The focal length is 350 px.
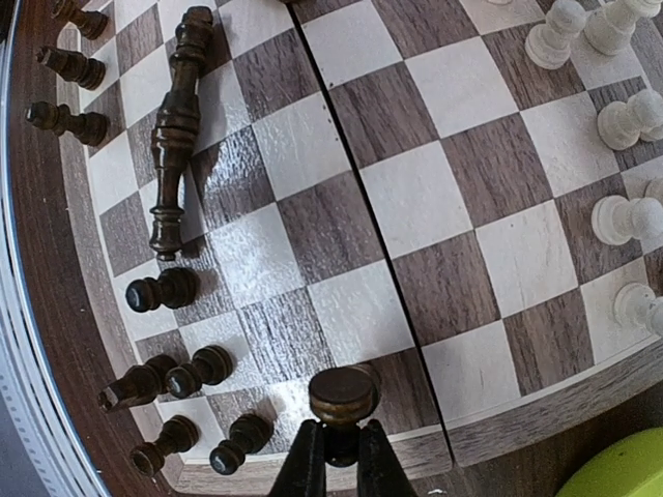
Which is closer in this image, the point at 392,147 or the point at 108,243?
the point at 392,147

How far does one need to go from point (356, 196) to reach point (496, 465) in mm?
136

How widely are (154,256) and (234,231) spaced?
1.61 inches

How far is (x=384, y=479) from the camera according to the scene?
0.061 meters

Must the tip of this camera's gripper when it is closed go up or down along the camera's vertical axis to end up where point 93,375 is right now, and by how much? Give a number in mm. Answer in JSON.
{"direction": "down", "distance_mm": 29}

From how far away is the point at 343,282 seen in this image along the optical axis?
11.5 cm

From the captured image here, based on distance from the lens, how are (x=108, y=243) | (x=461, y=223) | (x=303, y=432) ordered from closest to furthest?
(x=303, y=432) < (x=461, y=223) < (x=108, y=243)

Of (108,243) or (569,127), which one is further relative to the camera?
(108,243)

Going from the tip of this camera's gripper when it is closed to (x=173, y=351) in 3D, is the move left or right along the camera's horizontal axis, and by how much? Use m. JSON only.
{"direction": "left", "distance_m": 0.070}

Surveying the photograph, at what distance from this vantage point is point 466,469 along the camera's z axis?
132 millimetres

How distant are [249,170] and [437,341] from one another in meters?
0.087

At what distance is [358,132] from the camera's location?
0.364 feet

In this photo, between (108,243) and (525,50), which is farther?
(108,243)

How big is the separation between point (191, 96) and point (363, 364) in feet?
0.372

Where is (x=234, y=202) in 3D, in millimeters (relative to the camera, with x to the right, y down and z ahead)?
(-37, -16, 122)

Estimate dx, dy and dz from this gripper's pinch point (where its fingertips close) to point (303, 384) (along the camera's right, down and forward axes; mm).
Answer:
(-14, -5, 28)

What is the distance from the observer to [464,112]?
4.08 inches

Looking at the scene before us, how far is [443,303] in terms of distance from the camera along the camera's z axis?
0.353 ft

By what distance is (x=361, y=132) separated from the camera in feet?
0.364

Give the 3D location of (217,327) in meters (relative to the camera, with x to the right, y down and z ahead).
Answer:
(-0.046, 0.031, 0.127)

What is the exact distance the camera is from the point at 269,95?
11.8 cm

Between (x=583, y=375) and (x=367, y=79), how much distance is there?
12.8cm

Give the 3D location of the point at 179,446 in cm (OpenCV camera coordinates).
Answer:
(-6.7, 8.6, 12.3)

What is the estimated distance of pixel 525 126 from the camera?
9.9cm

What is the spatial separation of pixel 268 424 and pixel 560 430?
112mm

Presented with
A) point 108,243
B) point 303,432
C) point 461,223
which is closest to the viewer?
point 303,432

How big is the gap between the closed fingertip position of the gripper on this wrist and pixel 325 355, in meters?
0.031
